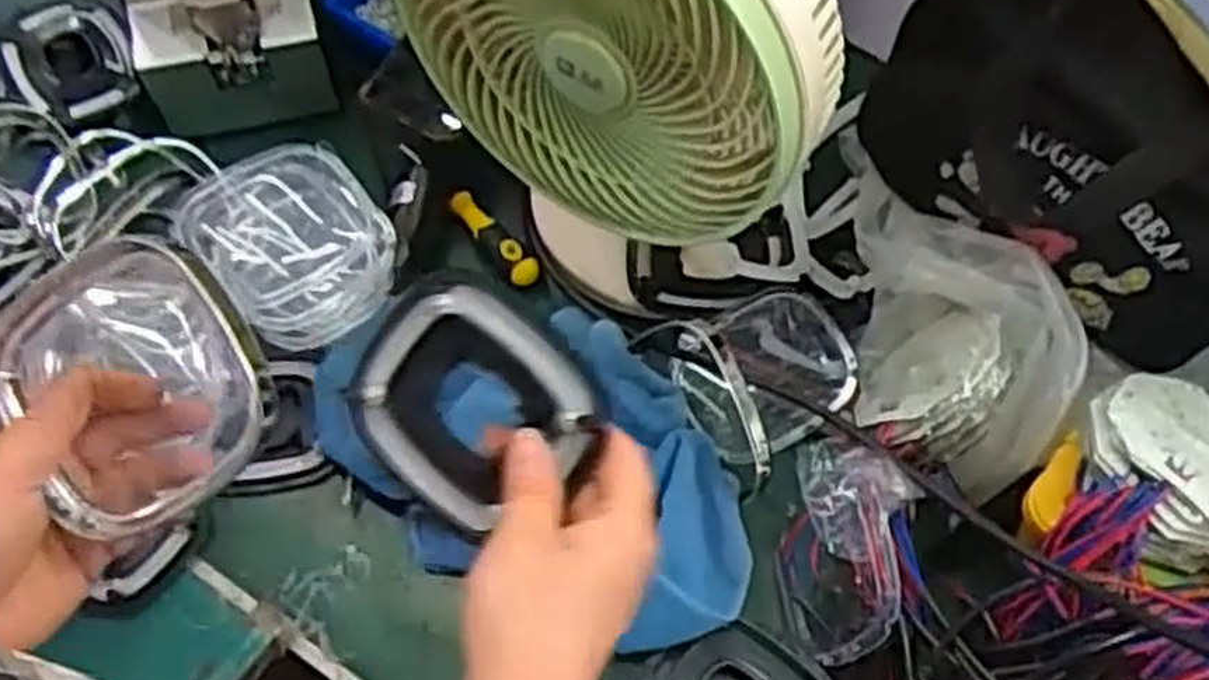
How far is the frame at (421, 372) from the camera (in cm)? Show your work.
Endpoints: (386, 312), (570, 497)
Real span ≈ 10.9 cm
Span in the image = √((570 − 386)² + (497 − 312)²) = 261 px
Focal length ≈ 1110 px
Depth = focal length × real span / span in the image = 1110 × 10.9 / 261 = 46.4 cm
